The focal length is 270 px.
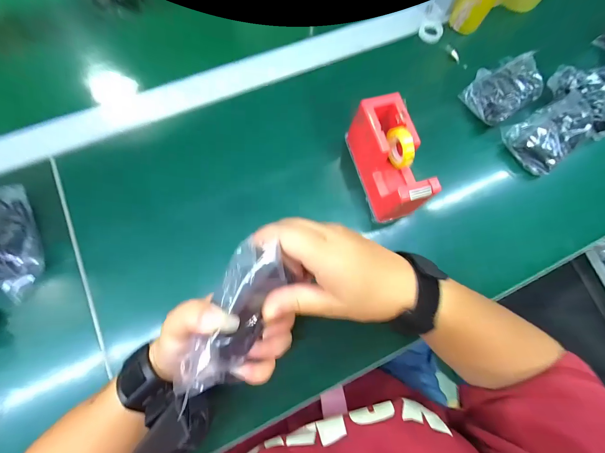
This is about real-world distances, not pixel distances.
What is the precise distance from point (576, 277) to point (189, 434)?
632mm

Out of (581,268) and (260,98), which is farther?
(581,268)

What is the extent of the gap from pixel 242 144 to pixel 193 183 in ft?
0.32

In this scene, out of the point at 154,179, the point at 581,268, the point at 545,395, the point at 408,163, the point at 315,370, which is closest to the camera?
the point at 545,395

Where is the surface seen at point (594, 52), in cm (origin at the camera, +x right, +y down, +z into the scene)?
(49.9, -29.9, 45.6)

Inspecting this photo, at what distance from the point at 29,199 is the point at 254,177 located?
276mm

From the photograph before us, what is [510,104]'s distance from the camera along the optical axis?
359mm

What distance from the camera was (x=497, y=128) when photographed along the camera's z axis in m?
0.38

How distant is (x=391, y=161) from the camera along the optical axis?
0.32 m

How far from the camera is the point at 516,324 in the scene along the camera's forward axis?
9.54 inches

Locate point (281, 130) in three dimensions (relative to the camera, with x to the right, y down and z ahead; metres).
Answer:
(-0.031, -0.146, 0.402)

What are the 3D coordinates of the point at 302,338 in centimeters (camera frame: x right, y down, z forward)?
(-0.1, 15.2, 36.0)

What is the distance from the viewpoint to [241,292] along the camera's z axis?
0.571 feet

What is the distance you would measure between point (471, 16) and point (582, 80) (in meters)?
0.18

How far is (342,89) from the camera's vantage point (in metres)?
0.38

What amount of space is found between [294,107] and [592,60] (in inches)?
20.66

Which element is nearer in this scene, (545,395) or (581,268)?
(545,395)

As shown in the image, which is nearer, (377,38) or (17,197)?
(17,197)

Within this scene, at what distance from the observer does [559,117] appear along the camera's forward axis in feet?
1.17

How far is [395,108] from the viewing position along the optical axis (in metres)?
0.30

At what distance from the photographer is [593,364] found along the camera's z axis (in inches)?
19.38

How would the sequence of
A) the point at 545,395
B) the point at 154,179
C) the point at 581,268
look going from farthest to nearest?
the point at 581,268, the point at 154,179, the point at 545,395

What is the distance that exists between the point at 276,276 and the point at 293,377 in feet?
0.75
